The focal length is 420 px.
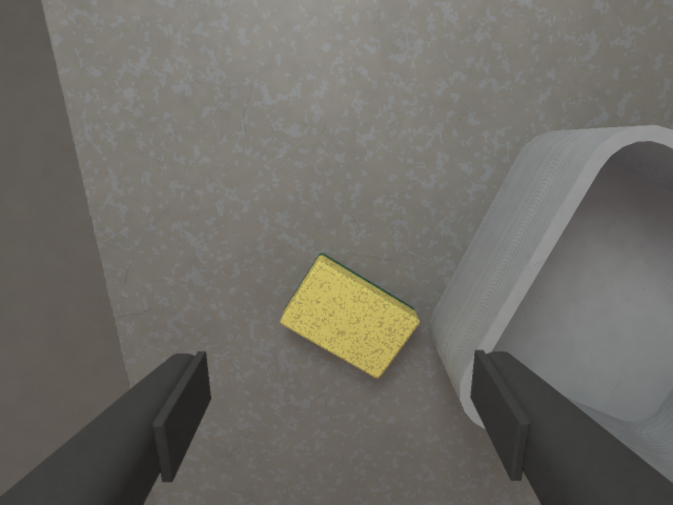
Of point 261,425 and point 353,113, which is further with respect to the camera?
point 261,425

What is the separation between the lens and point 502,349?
327mm

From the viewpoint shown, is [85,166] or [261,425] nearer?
[85,166]

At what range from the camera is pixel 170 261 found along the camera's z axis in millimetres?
316

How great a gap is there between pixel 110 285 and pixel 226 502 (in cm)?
21.9

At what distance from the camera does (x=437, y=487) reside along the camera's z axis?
0.366 m

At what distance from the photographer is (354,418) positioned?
0.349m

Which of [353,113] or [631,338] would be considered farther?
[631,338]

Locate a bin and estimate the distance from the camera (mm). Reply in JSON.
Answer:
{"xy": [584, 284], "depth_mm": 312}

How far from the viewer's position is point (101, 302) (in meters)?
1.204

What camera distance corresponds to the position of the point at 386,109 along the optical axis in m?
0.286

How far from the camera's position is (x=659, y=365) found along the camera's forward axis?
1.078ft

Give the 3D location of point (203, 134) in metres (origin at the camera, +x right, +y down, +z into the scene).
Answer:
(-0.093, -0.083, 0.292)

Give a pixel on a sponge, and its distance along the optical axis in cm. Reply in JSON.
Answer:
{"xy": [349, 316], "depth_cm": 29.7}

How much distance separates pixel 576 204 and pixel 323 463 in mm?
288

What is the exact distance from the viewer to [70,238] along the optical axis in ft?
3.795

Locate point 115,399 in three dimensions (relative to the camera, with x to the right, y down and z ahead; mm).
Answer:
(-684, 454, 1286)

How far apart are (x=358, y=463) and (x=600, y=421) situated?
19.6cm

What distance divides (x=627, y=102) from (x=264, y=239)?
0.882 ft
